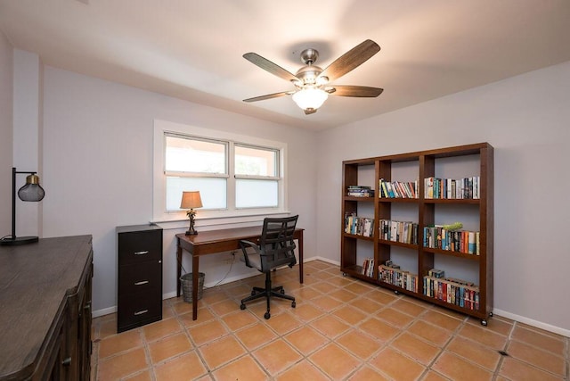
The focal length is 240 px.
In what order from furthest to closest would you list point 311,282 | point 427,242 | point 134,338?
point 311,282 → point 427,242 → point 134,338

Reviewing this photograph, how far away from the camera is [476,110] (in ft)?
8.82

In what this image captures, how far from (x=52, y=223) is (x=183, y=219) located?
1.19 meters

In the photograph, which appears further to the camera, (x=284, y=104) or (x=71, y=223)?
(x=284, y=104)

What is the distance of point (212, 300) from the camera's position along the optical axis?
285 cm

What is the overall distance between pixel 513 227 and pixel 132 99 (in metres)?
4.30

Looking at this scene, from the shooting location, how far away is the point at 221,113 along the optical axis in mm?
3355

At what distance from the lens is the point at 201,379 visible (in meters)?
1.66

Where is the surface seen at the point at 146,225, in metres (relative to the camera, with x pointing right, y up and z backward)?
(-1.58, -0.40, -2.71)

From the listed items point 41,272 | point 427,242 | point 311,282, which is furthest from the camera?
point 311,282

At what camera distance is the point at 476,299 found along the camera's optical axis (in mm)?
2398

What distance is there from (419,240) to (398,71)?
1885 mm

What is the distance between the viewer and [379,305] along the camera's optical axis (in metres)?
2.73

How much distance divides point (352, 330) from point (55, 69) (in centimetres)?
377

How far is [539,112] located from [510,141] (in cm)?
32

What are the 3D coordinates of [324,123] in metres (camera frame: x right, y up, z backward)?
(0.67, 1.13, -4.03)

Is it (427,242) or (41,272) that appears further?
(427,242)

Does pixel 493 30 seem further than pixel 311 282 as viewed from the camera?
No

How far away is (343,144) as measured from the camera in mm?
4129

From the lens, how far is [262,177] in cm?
384

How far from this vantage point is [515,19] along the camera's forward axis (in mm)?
1617

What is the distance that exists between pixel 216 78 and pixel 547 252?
12.0 ft

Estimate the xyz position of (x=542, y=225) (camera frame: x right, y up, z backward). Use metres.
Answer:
(2.47, -0.33, -2.28)
